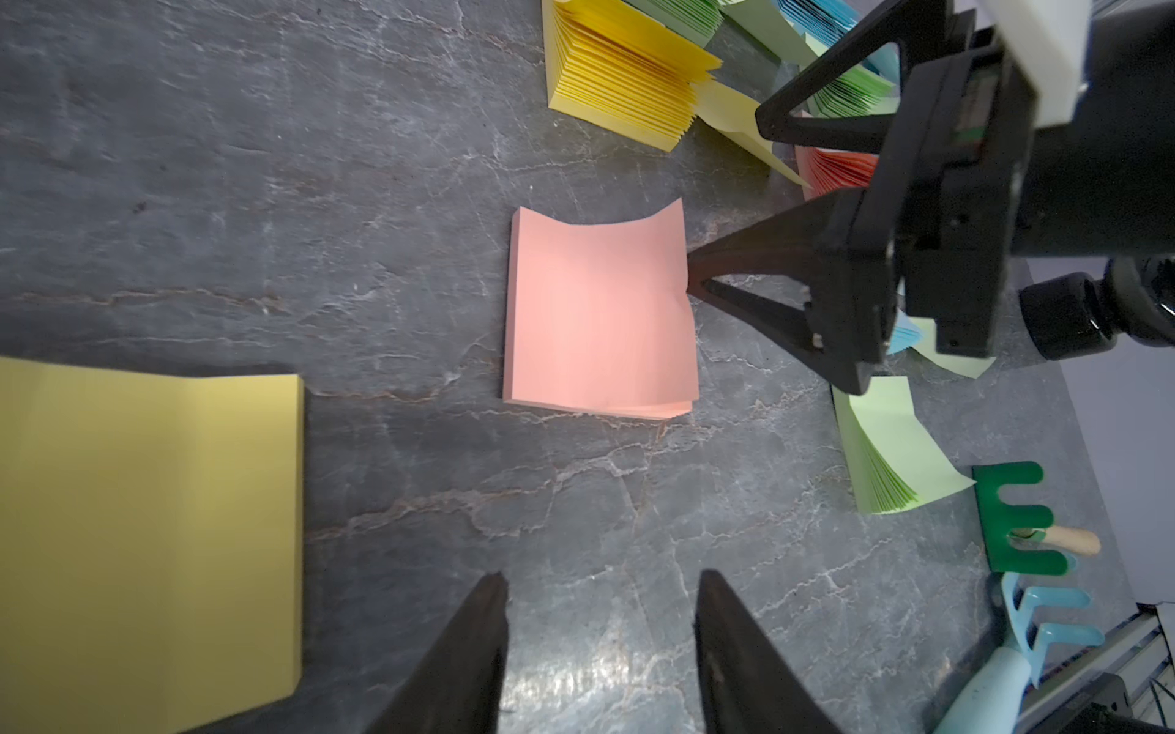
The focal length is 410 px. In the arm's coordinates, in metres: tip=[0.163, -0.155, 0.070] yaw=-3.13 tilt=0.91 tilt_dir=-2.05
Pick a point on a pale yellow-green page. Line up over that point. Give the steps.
Pale yellow-green page: pixel (153, 470)
Spot straight below the gripper: (507, 563)
Offset right in the picture: about -0.094 m
Offset up in the picture: about 0.027 m
Picture right, in the arm's axes = (cos(yaw), sin(yaw)) = (cos(-3.13), sin(-3.13)) = (-1.000, -0.012)
Picture up, in the arm's axes = (-sin(yaw), cos(yaw)) = (0.012, -1.000)
Move = offset right * picture right + offset up * picture up = -0.094 * (-1.000, -0.012) + 0.027 * (0.012, -1.000) = (0.094, -0.026) m
New position = tip + move = (0.163, -0.155) + (0.094, -0.026) = (0.257, -0.181) m
Distance to move = sqrt(0.094^2 + (-0.026)^2) = 0.098 m
Lined up before the move (within 0.02 m)? 0.098 >= 0.02, so no
